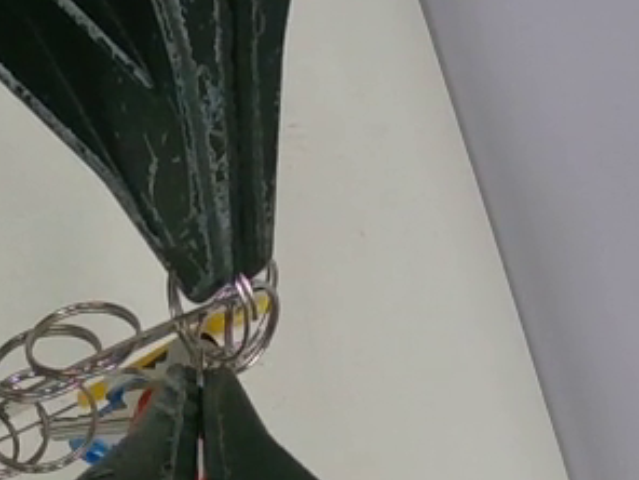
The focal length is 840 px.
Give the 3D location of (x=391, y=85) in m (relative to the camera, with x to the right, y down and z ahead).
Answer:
(0.064, -0.140, 0.792)

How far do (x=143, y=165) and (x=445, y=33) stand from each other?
79.3 centimetres

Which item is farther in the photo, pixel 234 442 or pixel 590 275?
pixel 590 275

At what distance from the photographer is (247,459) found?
98mm

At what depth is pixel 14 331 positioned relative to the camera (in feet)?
1.43

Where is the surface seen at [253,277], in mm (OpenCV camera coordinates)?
(-12, 7, 150)

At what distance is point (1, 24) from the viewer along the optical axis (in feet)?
0.48

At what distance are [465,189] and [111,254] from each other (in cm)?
39.7

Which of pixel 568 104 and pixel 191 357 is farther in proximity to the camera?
pixel 568 104

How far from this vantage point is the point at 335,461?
0.55 meters

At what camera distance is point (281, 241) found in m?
0.61

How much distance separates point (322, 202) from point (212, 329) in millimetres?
503

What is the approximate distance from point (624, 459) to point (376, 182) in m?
0.30

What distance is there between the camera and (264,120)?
0.444 ft

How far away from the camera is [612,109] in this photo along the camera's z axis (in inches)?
29.63

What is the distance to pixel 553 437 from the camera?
2.372 ft

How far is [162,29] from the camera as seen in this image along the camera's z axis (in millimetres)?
124

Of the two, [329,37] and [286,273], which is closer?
[286,273]

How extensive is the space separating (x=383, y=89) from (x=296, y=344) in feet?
0.99

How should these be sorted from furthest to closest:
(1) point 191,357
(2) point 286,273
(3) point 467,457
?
1. (3) point 467,457
2. (2) point 286,273
3. (1) point 191,357

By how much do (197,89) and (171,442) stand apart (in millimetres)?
52

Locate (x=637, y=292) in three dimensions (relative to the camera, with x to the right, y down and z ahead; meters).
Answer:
(0.256, 0.044, 0.716)

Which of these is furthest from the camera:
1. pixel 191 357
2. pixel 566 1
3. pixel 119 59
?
pixel 566 1
